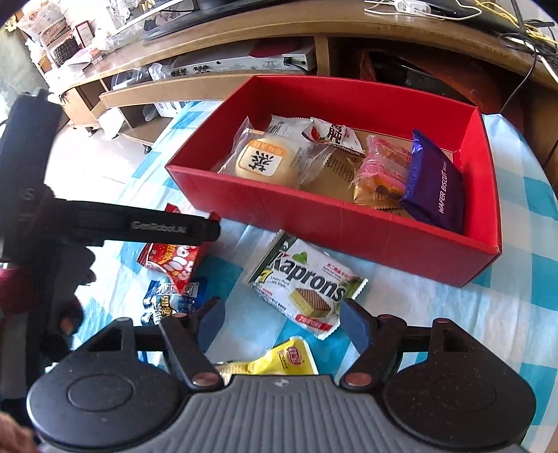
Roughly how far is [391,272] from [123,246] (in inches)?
11.56

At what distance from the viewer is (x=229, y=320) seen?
0.700 feet

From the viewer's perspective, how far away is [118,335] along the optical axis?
0.235 feet

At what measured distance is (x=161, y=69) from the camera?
0.420 m

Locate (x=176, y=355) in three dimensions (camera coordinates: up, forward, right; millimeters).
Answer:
(-32, 65, -30)

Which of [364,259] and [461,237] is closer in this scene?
[461,237]

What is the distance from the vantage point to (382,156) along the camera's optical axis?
0.216 metres

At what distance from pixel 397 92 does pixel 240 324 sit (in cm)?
28.7

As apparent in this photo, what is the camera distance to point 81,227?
4.61 inches

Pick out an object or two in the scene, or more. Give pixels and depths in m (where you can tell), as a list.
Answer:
- pink snack [384, 167]: 0.209 m
- wrapped bun [265, 160]: 0.223 m
- red box [314, 213]: 0.185 m
- yellow packet [279, 362]
- blue packet [174, 300]: 0.199 m
- purple wafer biscuit pack [436, 188]: 0.194 m

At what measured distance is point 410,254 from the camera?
0.575 ft

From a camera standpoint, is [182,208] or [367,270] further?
[182,208]

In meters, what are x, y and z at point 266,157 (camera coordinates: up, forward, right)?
(0.076, 0.223, -0.014)

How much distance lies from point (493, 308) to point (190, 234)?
253 mm

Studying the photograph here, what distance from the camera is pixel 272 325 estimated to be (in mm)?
205

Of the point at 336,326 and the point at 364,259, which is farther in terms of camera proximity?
the point at 364,259

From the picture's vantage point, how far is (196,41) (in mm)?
299

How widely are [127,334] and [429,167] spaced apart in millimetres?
243
